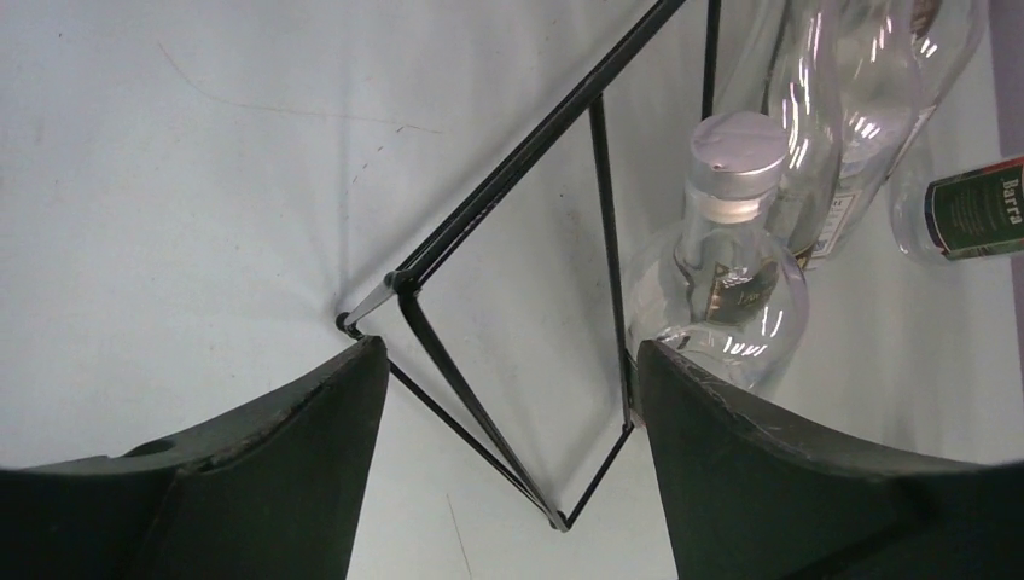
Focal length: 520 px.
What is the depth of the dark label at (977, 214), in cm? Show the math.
True span ≈ 7.8 cm
Edges: (972, 171), (983, 255)
Span in the image = √((983 − 972)² + (255 − 171)²) = 85 px
Distance from the camera = focal length × true span / span in the image = 520 × 7.8 / 85 = 47.7 cm
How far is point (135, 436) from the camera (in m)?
0.267
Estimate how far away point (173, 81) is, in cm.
29.1
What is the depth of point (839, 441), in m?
0.079
